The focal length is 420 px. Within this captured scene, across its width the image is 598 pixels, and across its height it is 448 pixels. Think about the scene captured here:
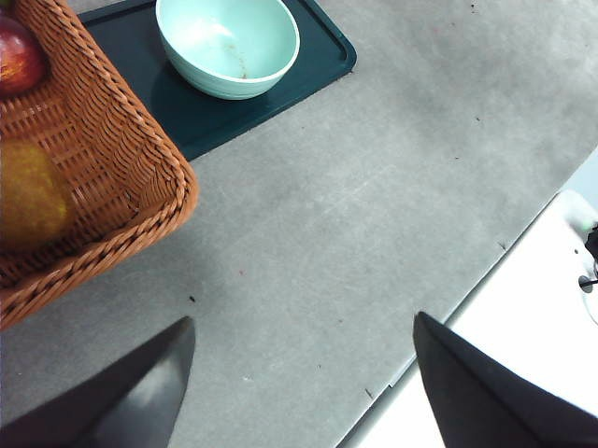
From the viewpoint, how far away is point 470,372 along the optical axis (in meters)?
0.087

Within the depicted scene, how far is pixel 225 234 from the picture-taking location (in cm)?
34.9

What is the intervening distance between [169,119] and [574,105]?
0.536 m

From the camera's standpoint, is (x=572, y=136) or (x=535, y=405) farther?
(x=572, y=136)

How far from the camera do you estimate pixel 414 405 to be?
0.346m

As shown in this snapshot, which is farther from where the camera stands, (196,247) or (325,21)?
(325,21)

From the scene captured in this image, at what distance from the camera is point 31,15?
1.035 ft

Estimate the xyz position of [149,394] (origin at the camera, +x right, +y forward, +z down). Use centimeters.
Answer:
(-3.4, 9.3, 3.7)

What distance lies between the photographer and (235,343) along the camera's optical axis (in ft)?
1.052

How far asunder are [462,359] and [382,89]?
425 millimetres

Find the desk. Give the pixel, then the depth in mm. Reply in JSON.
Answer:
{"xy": [374, 206], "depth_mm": 409}

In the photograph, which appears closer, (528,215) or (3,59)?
(3,59)

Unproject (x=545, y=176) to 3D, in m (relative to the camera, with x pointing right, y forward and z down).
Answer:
(0.285, 0.508, -0.057)

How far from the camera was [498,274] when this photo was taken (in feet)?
1.397

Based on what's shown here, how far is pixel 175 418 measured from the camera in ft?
0.355

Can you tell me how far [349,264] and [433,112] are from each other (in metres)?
0.224

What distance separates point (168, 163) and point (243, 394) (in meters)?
0.173

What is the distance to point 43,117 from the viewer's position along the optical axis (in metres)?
0.329
